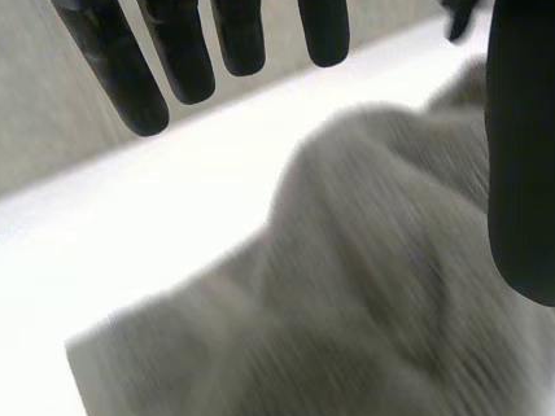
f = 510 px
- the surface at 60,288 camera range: 411 mm
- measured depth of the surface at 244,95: 791 mm
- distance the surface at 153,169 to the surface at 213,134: 100 mm
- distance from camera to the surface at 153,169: 604 mm
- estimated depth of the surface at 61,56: 661 mm
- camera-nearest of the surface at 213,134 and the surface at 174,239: the surface at 174,239
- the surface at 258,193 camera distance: 472 mm
